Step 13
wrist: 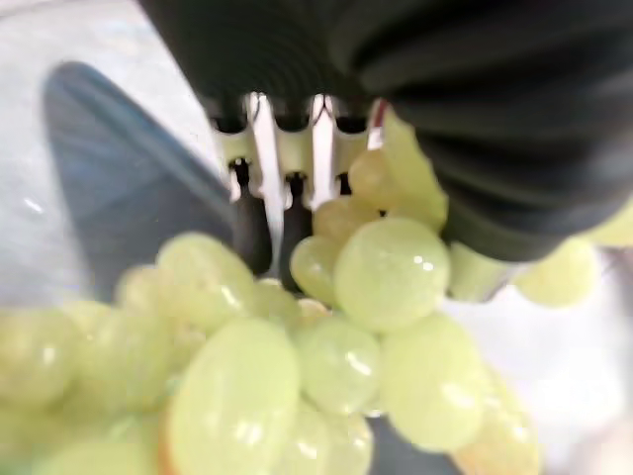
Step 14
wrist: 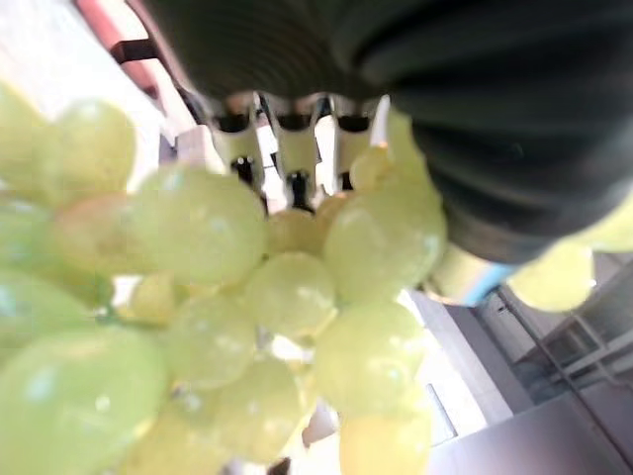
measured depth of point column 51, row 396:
6.6 cm
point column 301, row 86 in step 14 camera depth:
7.5 cm
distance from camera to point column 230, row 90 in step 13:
8.4 cm
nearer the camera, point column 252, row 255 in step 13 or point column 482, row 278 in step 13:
point column 482, row 278 in step 13
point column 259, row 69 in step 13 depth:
7.5 cm
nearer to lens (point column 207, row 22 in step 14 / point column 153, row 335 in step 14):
point column 207, row 22 in step 14
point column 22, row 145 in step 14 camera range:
7.9 cm
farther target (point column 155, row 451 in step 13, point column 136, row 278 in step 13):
point column 136, row 278 in step 13
